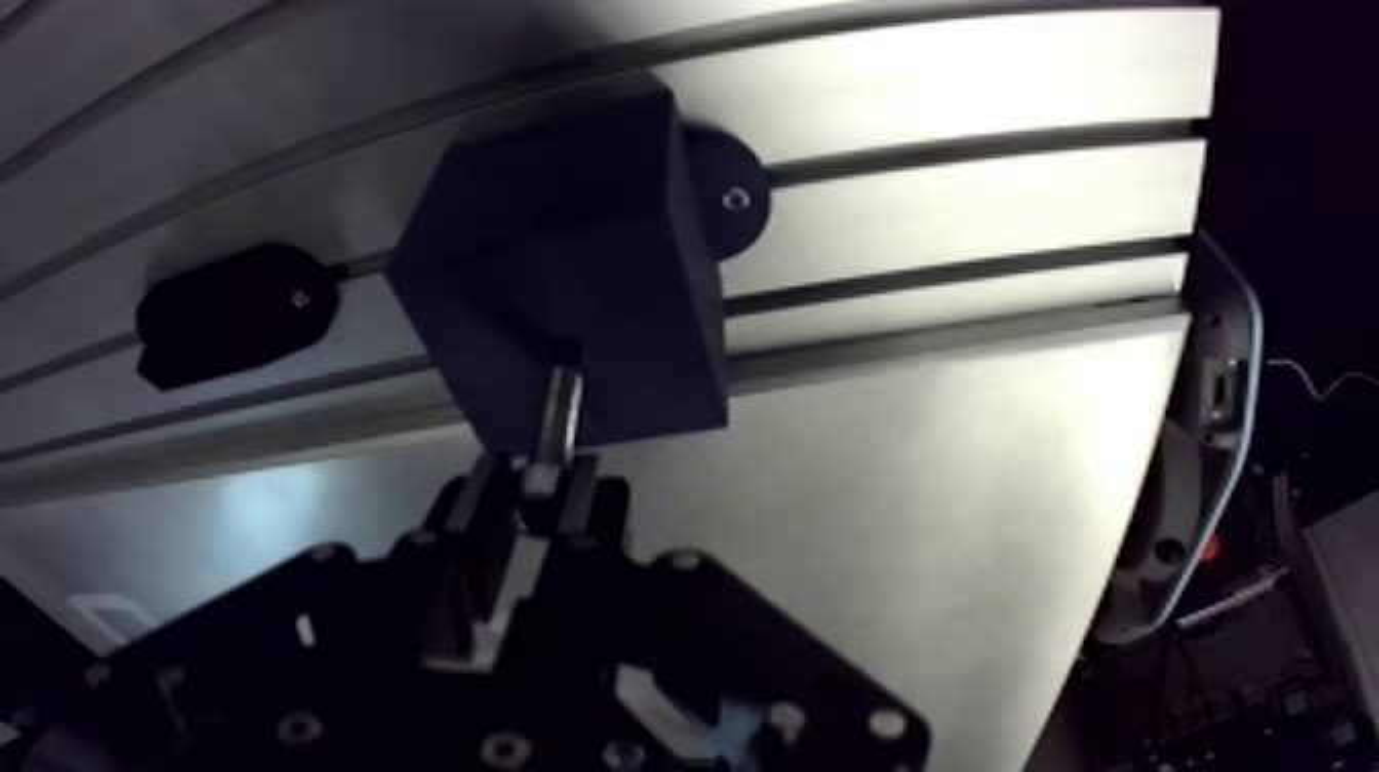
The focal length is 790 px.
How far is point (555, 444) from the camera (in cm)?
18.2
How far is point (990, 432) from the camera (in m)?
0.310
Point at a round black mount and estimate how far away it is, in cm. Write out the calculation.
Pixel: (723, 187)
Edge pixels: (717, 127), (746, 247)
Apparent size = sqrt((746 - 717)^2 + (247 - 127)^2) = 123 px
True size ≈ 3.9 cm
Distance from the camera = focal length * true size / apparent size = 790 * 3.9 / 123 = 25.0 cm
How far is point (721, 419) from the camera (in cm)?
22.1
